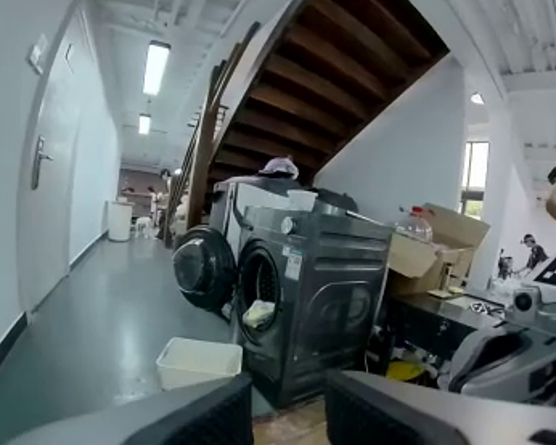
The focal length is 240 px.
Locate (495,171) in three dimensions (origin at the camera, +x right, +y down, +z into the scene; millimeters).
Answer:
(2021, -532, 1805)

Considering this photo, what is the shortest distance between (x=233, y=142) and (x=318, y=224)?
72.06 inches

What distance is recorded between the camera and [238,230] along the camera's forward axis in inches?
63.83

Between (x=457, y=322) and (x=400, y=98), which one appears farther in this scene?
(x=400, y=98)

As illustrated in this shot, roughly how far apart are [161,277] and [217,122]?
1861 mm

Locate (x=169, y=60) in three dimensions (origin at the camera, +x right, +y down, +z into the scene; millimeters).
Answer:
(-1387, -2118, 2732)

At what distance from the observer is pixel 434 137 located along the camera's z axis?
184.4 centimetres

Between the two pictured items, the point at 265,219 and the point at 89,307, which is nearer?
the point at 265,219

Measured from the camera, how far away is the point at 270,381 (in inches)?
35.71

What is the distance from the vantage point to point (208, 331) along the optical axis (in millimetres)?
1518

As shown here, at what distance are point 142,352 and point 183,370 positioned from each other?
45.1 cm

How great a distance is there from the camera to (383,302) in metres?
1.142

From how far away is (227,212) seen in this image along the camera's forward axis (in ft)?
5.675

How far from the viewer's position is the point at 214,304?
4.294 ft

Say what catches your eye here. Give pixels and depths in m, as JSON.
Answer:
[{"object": "white basket", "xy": [195, 360], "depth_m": 1.100}, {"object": "dark front-loading washing machine", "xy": [312, 291], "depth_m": 0.863}]

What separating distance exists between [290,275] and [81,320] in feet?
4.887

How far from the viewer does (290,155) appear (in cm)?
271.5

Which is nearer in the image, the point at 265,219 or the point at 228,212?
the point at 265,219
